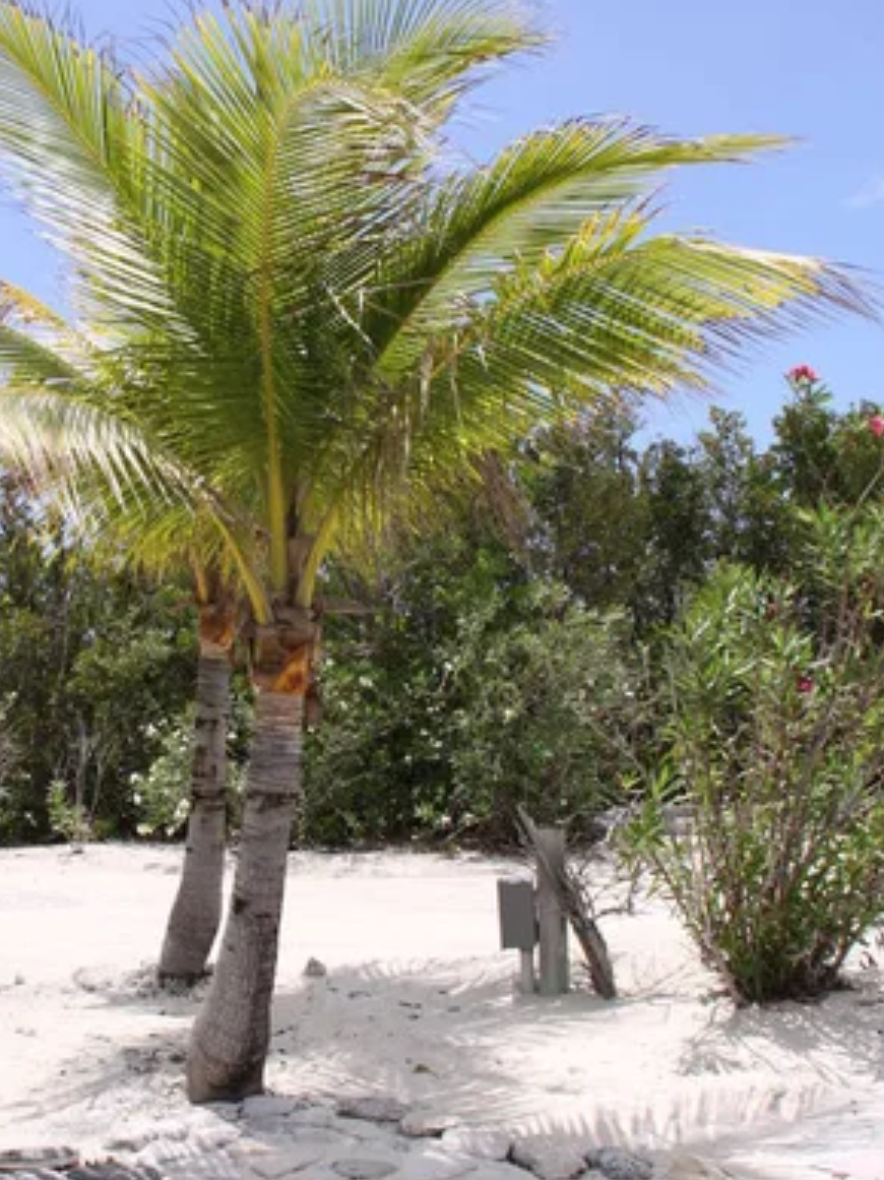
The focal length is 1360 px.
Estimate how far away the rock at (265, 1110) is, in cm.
517.2
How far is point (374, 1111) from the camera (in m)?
5.133
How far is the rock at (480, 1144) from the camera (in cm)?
459.0
